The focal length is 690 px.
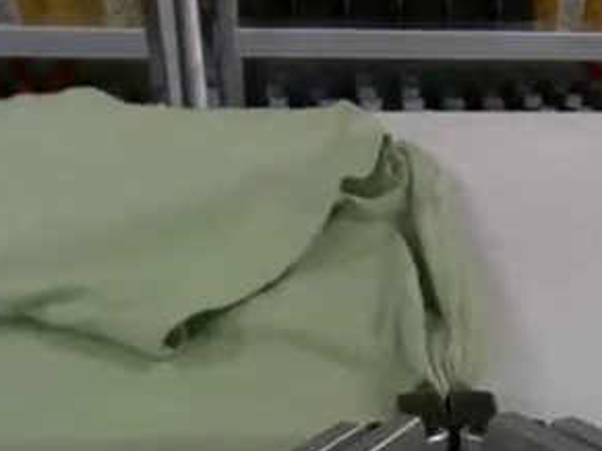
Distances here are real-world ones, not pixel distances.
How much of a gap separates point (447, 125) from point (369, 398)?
0.248 metres

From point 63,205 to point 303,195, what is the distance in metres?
0.115

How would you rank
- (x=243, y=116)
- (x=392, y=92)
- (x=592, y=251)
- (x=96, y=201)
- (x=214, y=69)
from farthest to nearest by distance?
(x=392, y=92) > (x=214, y=69) > (x=243, y=116) > (x=96, y=201) > (x=592, y=251)

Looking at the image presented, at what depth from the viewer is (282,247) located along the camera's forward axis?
311 mm

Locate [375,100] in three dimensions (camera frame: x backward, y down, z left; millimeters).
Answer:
(-1077, -195, -119)

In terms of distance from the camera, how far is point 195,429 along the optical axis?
23.6 centimetres

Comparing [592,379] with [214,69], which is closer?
[592,379]

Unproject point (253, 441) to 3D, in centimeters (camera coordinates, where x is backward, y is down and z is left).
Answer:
(-24.8, 7.7, 1.6)

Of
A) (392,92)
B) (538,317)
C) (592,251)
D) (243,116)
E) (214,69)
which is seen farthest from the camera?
(392,92)

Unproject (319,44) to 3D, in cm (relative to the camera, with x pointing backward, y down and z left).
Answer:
(-96.0, -24.7, -2.9)

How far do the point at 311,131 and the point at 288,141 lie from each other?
0.066ft

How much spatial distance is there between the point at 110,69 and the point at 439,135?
87.9cm

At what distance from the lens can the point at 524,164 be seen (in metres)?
0.398

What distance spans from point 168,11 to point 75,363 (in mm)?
665

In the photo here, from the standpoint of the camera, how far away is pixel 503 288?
0.938ft

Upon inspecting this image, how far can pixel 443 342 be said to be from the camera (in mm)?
254

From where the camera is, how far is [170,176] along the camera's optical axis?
0.380m

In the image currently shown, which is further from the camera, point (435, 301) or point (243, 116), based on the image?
point (243, 116)

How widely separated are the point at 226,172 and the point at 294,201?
5.6 cm

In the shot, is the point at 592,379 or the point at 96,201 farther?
the point at 96,201

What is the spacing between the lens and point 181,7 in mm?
849

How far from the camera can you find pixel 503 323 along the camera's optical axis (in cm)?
26.6

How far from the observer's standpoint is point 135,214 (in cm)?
34.2
